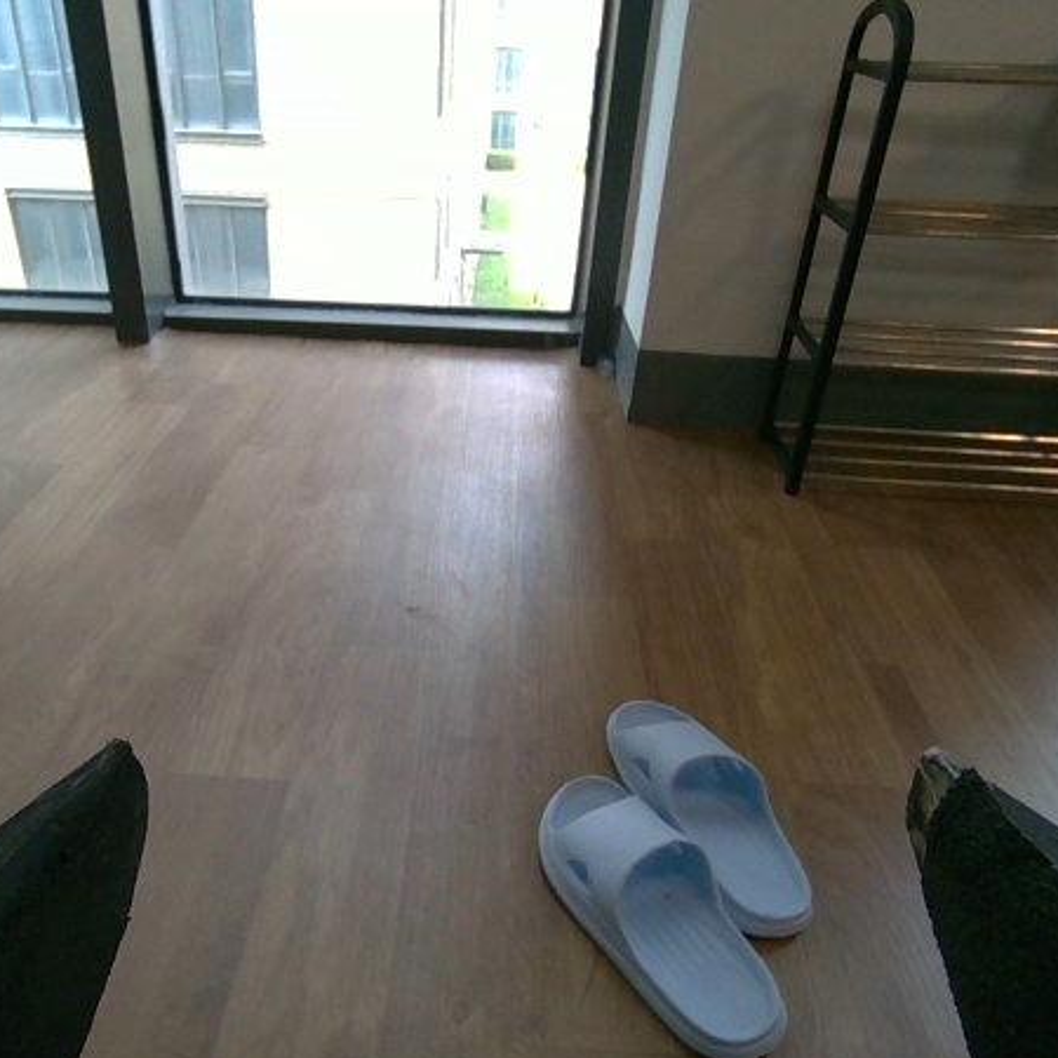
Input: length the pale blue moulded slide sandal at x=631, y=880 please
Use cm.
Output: 22.6 centimetres
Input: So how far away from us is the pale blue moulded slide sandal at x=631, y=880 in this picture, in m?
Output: 0.642 metres
